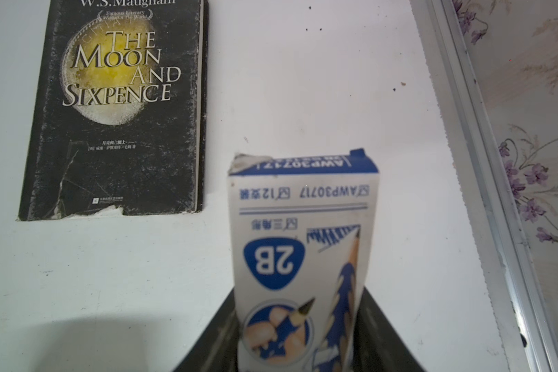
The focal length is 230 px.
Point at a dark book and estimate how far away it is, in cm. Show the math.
Pixel: (115, 152)
Edge pixels: (36, 98), (205, 103)
Apparent span = sqrt((205 - 36)^2 + (103 - 98)^2) = 169 px
Actual span ≈ 15.7 cm
Distance = focal length * actual span / apparent span = 230 * 15.7 / 169 = 21.4 cm
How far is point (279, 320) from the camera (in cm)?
7.3
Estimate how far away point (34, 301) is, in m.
0.203
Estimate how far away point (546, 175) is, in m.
0.245
